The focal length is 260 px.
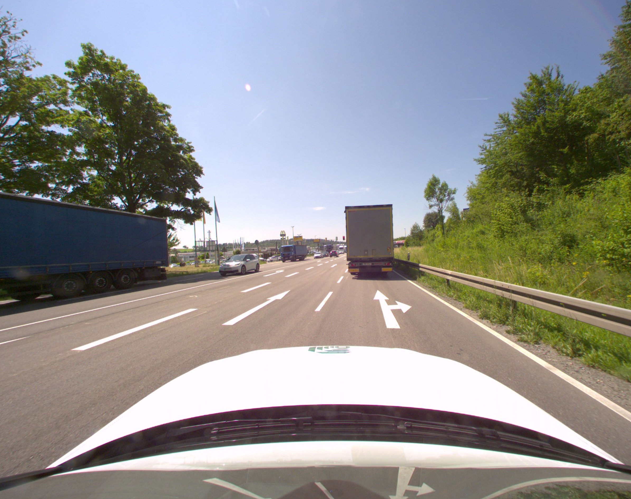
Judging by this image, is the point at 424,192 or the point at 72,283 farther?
the point at 424,192

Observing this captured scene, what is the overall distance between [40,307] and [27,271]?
181cm

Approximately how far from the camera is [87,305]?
30.2 ft

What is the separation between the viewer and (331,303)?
7500mm

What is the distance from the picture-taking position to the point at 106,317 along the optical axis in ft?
22.5

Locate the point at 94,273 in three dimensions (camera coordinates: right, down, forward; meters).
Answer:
(-10.67, 1.14, 12.85)

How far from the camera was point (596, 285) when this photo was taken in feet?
20.6

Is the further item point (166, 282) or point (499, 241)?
point (166, 282)

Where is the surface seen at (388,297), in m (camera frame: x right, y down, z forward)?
(2.38, 1.52, 8.15)

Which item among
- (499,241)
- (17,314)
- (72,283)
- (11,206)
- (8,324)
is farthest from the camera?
(499,241)

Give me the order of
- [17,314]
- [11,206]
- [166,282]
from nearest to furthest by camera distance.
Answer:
[17,314] < [11,206] < [166,282]

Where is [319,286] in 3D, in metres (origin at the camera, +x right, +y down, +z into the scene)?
(0.19, 1.63, 11.35)

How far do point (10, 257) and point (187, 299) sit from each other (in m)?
6.51

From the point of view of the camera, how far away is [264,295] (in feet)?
30.4

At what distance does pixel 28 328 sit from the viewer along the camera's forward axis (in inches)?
242

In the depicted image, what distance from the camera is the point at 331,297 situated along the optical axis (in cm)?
836

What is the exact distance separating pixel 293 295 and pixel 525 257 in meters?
11.1

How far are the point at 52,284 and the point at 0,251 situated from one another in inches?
90.9

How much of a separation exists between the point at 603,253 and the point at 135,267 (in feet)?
66.4

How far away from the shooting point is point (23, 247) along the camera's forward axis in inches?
390

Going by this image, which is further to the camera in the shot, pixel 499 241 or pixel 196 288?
pixel 499 241

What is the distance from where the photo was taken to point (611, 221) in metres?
8.41

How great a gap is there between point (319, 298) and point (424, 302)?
3.21 m
